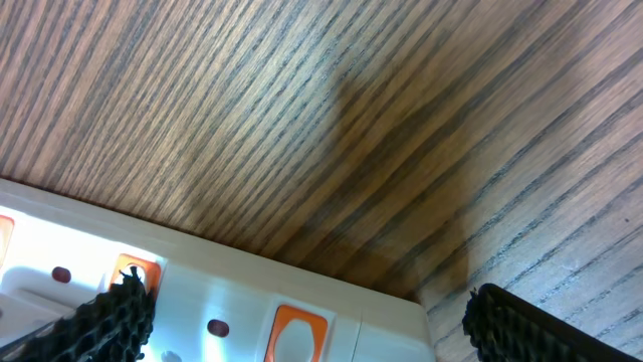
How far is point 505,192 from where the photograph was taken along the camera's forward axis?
0.095 m

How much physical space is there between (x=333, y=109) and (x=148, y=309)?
0.078 metres

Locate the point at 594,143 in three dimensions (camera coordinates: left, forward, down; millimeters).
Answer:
(-75, 88, -10)

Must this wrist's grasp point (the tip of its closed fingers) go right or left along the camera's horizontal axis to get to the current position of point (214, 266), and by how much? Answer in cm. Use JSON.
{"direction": "left", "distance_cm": 3.2}

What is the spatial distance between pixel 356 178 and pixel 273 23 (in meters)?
0.052

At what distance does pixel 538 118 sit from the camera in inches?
3.49

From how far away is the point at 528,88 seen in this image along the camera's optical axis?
87mm

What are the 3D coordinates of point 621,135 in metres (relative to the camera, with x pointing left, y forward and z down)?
(-0.081, 0.086, -0.012)

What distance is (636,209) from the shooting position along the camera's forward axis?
0.090 metres

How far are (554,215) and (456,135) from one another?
0.037m

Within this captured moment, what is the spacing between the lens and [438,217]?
0.100 m

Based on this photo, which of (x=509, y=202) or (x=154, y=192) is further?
(x=154, y=192)

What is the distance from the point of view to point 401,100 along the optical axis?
9.4 cm

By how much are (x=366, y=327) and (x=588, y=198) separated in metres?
0.073

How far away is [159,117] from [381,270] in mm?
90

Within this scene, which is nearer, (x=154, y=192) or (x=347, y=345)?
(x=347, y=345)

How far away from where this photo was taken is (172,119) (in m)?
0.108

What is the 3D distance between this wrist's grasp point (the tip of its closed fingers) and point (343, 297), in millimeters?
9

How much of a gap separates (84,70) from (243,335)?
0.332 ft

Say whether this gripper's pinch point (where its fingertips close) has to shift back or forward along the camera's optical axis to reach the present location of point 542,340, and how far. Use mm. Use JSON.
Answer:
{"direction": "back", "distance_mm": 26}

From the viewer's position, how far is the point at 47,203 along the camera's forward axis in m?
0.114

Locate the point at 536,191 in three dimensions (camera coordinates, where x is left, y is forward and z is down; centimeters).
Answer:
(-6.3, 9.4, 0.3)

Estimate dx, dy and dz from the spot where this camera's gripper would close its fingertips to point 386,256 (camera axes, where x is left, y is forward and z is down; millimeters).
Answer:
(-22, 11, -10)

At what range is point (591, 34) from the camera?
82 millimetres
